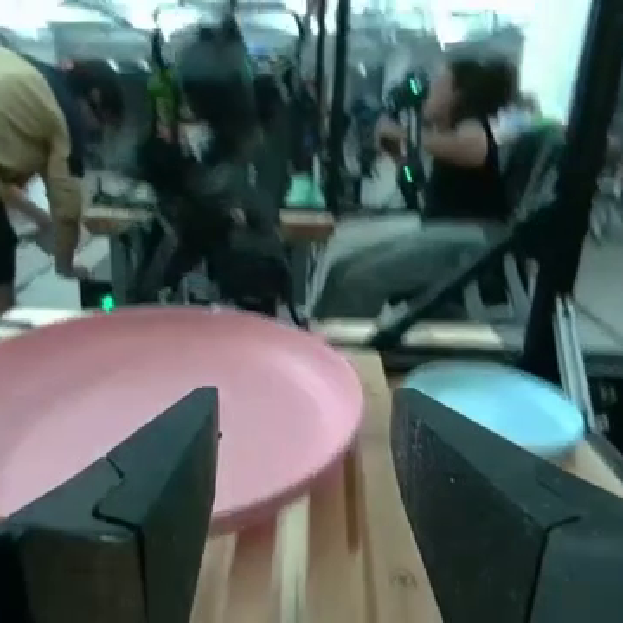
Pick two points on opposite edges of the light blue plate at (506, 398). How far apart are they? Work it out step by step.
Actual size ≈ 20.1 cm
Edge pixels: (438, 363), (580, 438)
Size in pixels = √((580 - 438)² + (438 - 363)²) = 161 px
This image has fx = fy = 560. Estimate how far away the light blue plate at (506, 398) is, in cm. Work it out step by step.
Depth = focal length · actual size / size in pixels = 560 · 20.1 / 161 = 69.9 cm
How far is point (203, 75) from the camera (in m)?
0.444
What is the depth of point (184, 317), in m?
0.313
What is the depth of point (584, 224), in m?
0.650
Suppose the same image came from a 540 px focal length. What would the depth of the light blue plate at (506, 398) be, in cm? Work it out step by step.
Depth = focal length · actual size / size in pixels = 540 · 20.1 / 161 = 67.4 cm
